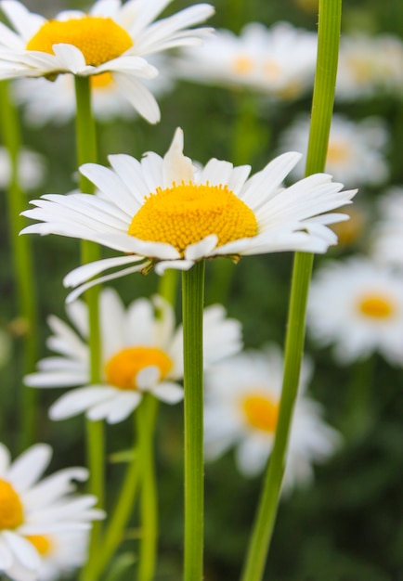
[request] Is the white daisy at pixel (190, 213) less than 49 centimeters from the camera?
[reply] yes
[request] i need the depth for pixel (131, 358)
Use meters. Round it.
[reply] It's about 0.29 meters away.
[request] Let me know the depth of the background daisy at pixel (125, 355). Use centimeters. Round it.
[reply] 29 centimeters from the camera.
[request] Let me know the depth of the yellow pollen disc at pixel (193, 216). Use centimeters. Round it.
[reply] Somewhere near 22 centimeters.
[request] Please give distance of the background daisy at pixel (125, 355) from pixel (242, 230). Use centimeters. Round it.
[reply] Approximately 8 centimeters.
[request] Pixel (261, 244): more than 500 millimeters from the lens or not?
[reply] no
